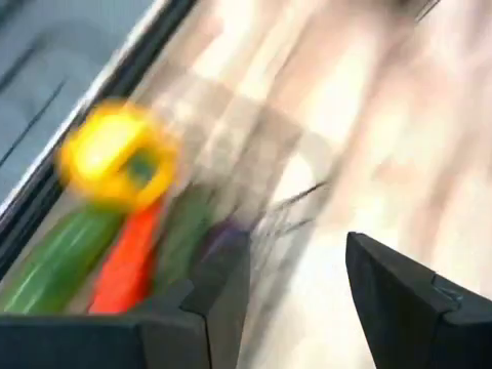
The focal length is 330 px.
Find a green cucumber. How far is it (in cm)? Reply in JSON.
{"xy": [39, 291], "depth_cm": 25.4}
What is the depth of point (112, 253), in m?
0.28
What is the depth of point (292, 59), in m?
0.37
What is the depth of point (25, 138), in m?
0.32
